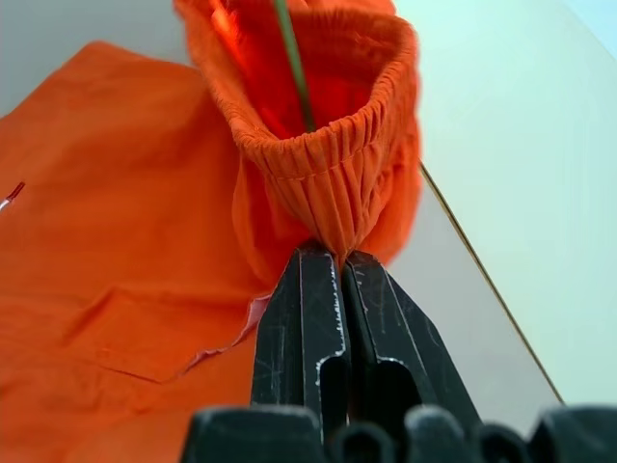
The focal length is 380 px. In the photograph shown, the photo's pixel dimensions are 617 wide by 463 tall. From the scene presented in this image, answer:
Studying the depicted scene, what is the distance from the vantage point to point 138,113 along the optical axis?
0.226 metres

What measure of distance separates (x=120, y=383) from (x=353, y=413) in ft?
0.490

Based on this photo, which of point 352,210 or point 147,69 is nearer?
point 352,210

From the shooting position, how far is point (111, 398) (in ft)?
0.564

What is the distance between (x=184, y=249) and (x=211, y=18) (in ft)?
0.378

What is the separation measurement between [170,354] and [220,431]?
14.8cm

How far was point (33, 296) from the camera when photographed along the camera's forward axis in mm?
185

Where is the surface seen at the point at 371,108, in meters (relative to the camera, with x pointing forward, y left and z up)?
(0.075, -0.014, 0.024)

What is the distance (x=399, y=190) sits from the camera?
0.109 metres

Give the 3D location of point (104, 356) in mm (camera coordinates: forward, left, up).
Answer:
(176, 93, -59)

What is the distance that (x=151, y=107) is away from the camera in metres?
0.229

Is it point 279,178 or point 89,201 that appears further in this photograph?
point 89,201

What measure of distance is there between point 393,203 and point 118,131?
7.07 inches

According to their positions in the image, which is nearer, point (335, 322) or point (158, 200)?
point (335, 322)

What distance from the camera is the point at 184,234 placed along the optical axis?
0.208 meters

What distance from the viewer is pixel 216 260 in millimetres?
201

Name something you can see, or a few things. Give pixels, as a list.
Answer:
- thin green wire (294, 68)

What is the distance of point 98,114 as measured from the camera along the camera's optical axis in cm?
22.5
